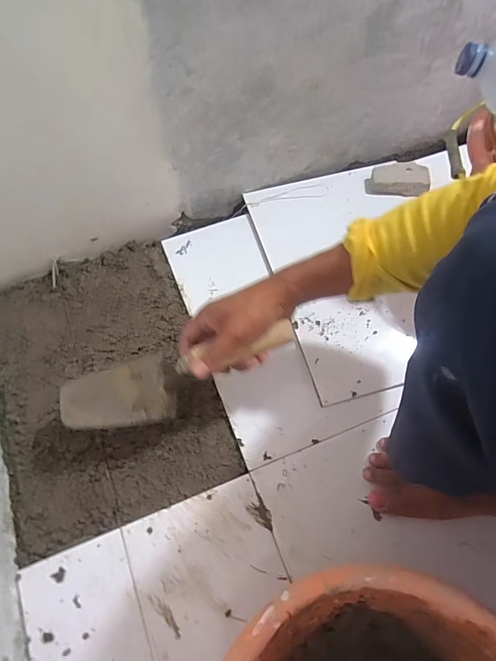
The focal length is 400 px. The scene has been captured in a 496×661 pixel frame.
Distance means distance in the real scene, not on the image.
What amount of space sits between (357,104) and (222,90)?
246mm

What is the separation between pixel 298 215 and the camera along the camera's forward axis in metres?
0.714

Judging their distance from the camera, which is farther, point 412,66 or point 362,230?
point 412,66

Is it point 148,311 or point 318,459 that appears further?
point 148,311

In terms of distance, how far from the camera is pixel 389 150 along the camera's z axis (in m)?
0.776

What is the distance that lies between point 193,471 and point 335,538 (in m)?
0.196

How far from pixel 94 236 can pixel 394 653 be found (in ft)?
2.225

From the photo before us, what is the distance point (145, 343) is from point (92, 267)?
0.554 feet

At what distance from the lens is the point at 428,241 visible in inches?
15.04

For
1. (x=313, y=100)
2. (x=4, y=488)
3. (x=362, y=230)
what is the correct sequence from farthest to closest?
(x=313, y=100), (x=4, y=488), (x=362, y=230)

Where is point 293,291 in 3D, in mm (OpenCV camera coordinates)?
(49, -43, 440)

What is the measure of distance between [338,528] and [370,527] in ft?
0.132

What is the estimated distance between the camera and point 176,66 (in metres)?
0.484

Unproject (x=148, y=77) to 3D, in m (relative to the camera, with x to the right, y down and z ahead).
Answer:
(-0.120, -0.306, 0.486)

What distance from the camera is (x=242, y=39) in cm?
49.1

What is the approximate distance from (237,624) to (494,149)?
64.7 centimetres

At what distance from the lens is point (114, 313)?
625mm

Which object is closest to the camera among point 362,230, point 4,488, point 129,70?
point 362,230

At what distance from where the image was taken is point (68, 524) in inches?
19.80

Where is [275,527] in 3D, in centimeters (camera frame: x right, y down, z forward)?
(3.4, 24.6, 50.0)

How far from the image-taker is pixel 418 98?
688 mm

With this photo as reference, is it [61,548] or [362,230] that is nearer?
[362,230]

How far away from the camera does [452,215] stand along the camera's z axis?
0.367m
